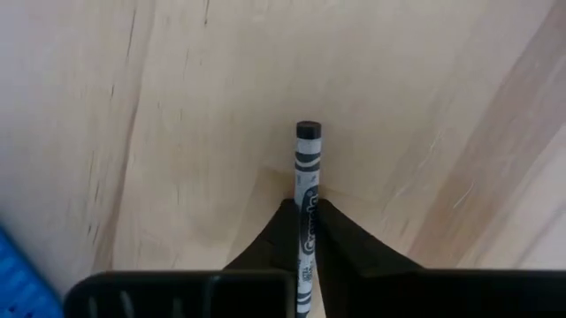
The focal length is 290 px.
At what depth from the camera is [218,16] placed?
7.8 centimetres

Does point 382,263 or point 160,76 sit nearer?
point 382,263

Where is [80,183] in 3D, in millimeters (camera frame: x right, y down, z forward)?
(-68, 8, 96)

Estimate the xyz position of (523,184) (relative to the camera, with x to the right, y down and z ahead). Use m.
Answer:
(0.082, 0.008, 0.096)

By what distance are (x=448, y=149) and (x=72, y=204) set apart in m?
0.128

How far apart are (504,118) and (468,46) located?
0.026m

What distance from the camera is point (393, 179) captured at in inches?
3.76

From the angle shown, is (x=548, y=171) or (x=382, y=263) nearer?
(x=382, y=263)

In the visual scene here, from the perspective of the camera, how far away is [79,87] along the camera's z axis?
84mm

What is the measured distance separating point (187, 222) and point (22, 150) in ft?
0.186

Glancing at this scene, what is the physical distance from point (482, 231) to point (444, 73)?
0.060 meters

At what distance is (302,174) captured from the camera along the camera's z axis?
0.300 feet

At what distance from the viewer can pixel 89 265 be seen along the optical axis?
10.8 cm

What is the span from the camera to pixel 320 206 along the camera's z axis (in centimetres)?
9.7

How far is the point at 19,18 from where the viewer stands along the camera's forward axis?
0.078 meters

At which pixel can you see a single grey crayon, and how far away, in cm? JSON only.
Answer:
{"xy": [306, 203], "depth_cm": 9.5}

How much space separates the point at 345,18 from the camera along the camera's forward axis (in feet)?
0.256

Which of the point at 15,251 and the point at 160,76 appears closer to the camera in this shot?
the point at 160,76
